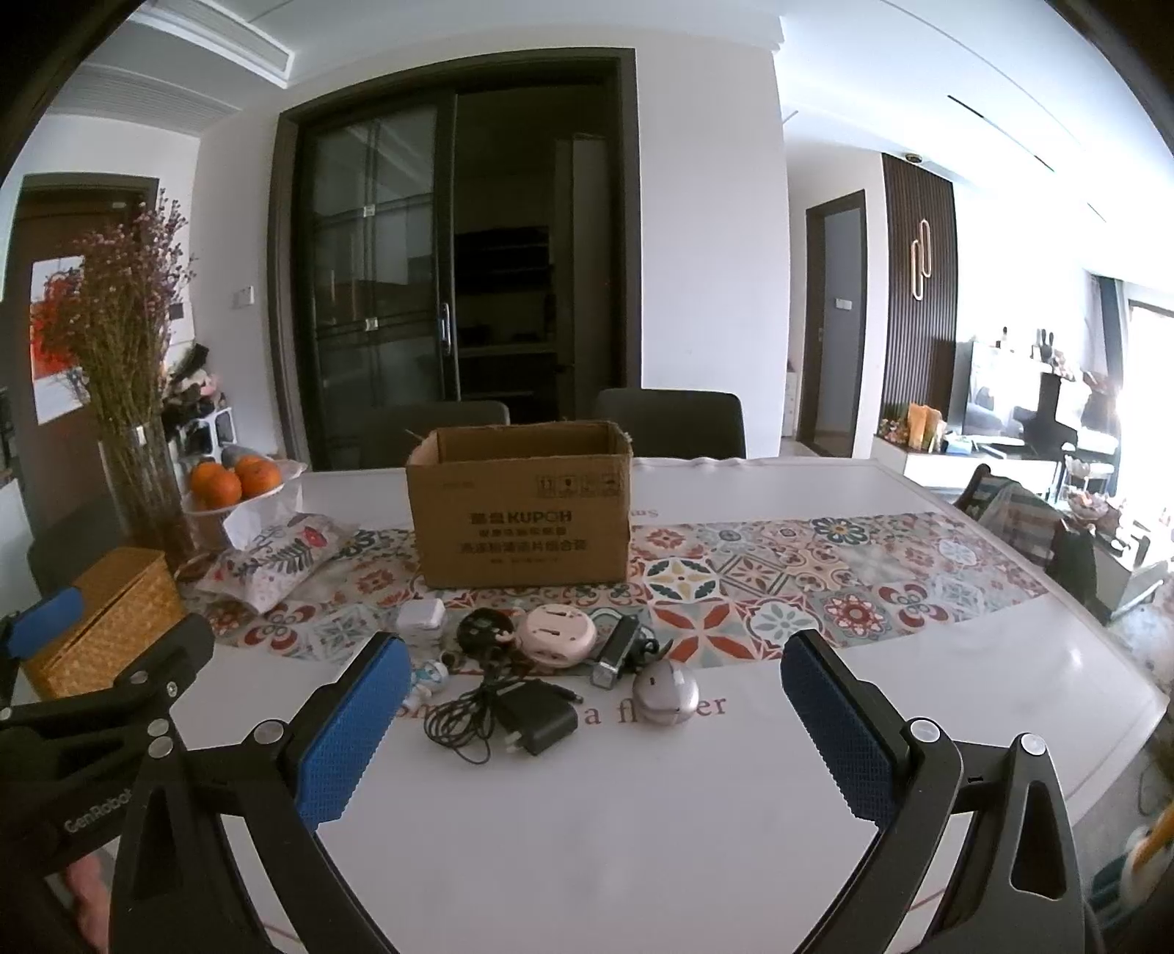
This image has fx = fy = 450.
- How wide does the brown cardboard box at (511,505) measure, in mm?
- Looks like 225 millimetres.
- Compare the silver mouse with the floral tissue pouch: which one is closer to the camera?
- Going with the silver mouse.
